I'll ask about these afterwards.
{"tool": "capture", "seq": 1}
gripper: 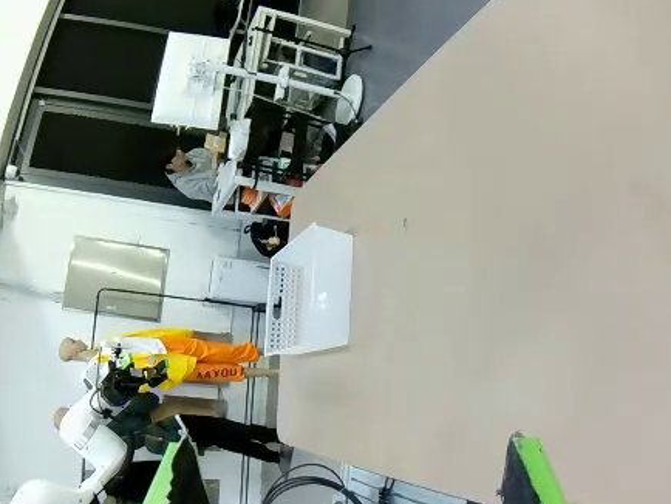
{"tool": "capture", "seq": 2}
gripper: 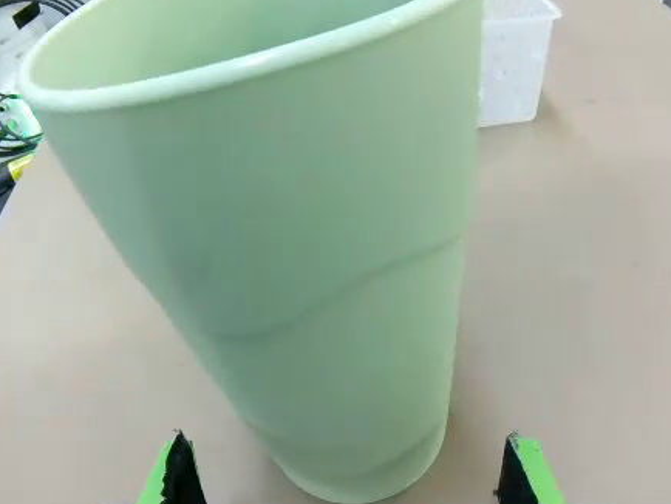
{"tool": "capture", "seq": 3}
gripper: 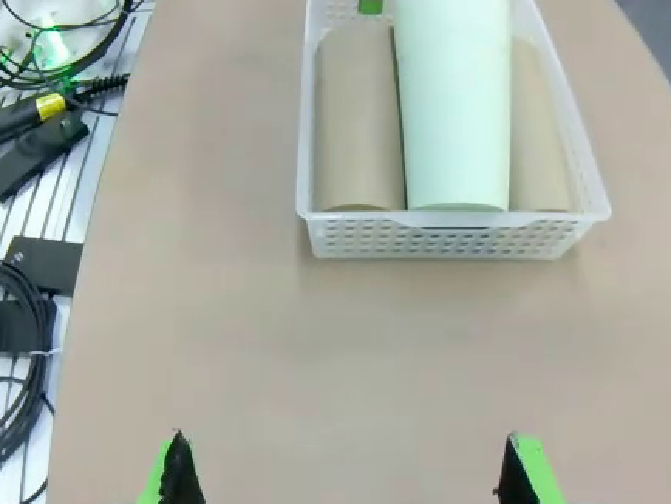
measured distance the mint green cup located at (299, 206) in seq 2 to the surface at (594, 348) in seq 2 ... 0.17 m
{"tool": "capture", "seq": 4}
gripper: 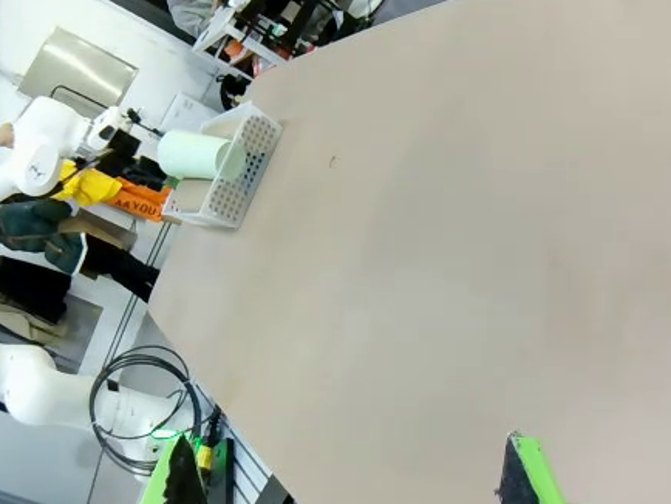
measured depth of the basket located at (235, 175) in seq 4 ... 0.84 m
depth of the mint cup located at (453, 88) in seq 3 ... 0.33 m
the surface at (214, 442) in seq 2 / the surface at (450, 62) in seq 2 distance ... 0.17 m
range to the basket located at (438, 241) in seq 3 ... 0.38 m
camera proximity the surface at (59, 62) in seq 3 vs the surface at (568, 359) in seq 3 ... the surface at (568, 359) in seq 3
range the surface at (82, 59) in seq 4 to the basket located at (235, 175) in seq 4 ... 3.83 m
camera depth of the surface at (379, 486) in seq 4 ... 0.42 m
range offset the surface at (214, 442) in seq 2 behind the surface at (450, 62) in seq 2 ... 0.13 m
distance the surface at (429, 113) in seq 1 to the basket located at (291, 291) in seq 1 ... 0.51 m
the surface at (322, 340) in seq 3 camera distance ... 0.37 m
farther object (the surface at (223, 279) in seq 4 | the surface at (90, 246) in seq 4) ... the surface at (90, 246) in seq 4
